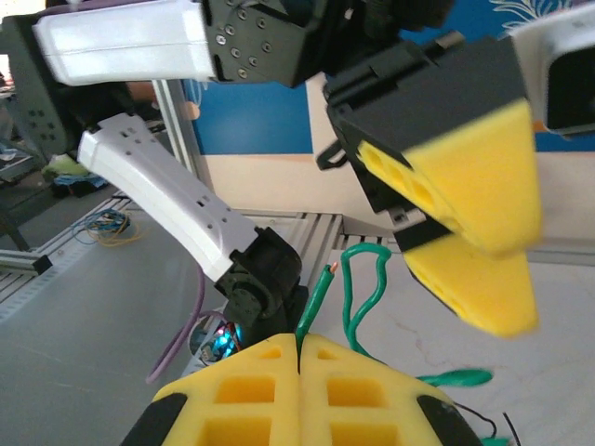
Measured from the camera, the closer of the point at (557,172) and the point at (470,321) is the point at (470,321).
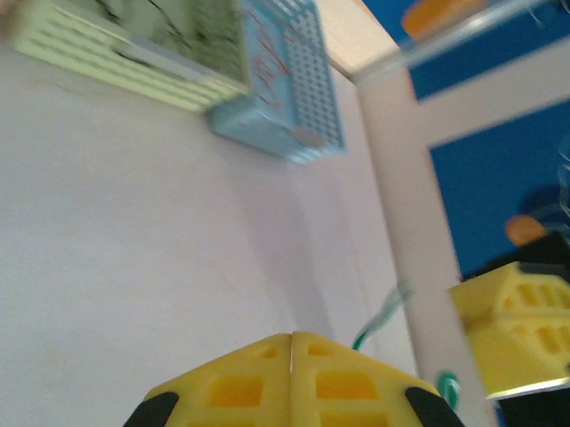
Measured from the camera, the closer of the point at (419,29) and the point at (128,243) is the point at (128,243).
